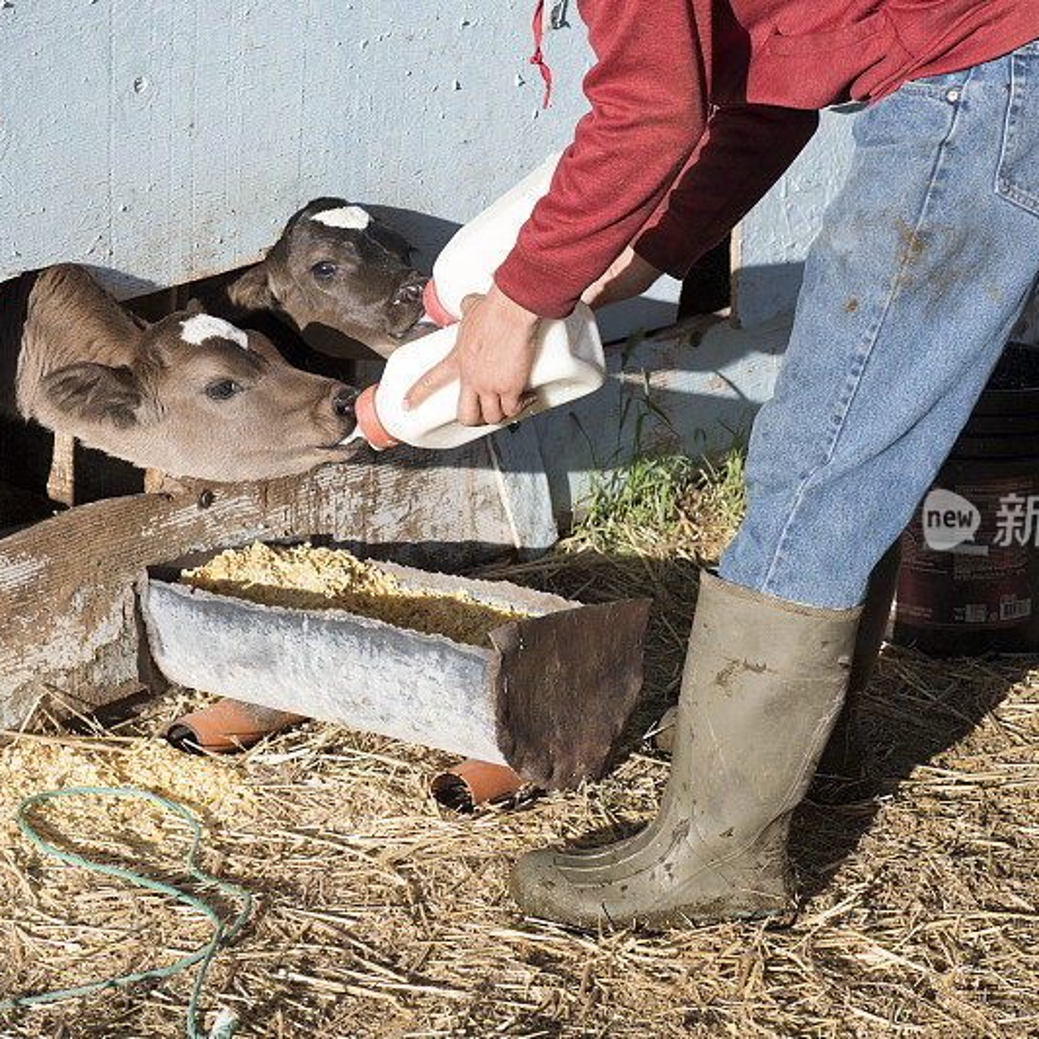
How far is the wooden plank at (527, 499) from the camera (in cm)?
456.2
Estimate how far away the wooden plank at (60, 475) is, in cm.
405.9
